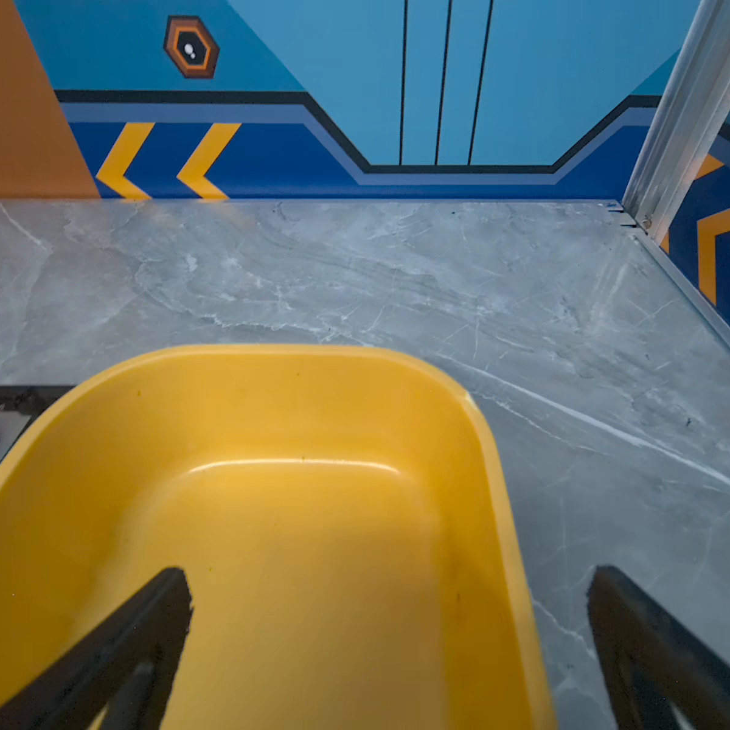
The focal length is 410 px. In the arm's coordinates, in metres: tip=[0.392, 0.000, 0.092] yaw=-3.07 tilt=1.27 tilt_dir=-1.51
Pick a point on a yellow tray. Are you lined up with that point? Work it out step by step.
Yellow tray: at (297, 472)
Spot straight below the gripper: (380, 667)
Gap right in the image ≈ -0.040 m
Gap up in the image ≈ 0.073 m
Image right, in the arm's axes = (cos(yaw), sin(yaw)) = (cos(-3.07), sin(-3.07)) = (-0.997, -0.072)
Image up, in the arm's axes = (-sin(yaw), cos(yaw)) = (0.072, -0.997)
Move = gap right × image right + gap up × image up = -0.040 × (-0.997, -0.072) + 0.073 × (0.072, -0.997) = (0.045, -0.070) m
Goal = tip + move = (0.392, 0.000) + (0.045, -0.070) = (0.437, -0.070) m
Distance to move = √(0.045² + (-0.070)²) = 0.083 m
Lined up (within 0.02 m)? 0.083 ≥ 0.02, so no
